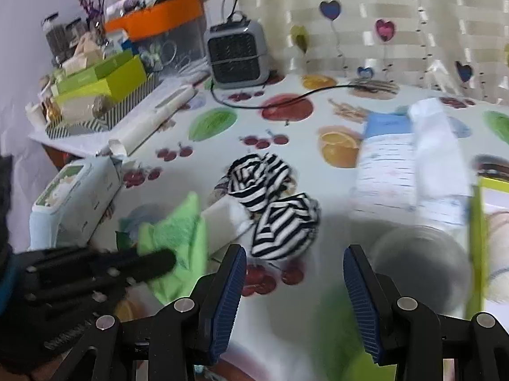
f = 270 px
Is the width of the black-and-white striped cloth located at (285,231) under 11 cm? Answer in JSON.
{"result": true}
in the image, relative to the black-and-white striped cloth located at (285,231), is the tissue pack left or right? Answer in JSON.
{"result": "left"}
